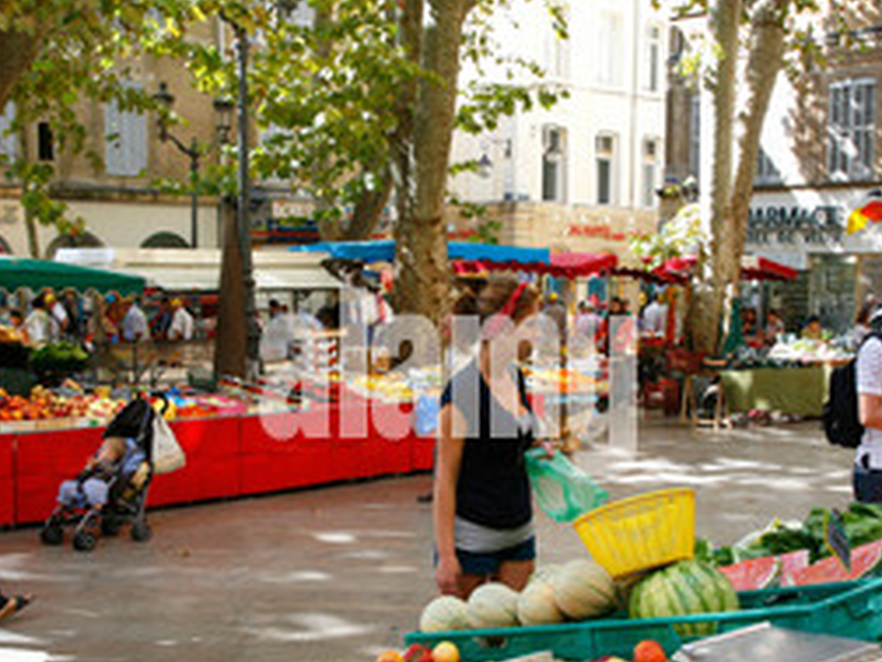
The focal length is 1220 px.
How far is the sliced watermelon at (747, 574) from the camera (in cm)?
435.9
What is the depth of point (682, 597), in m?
3.934
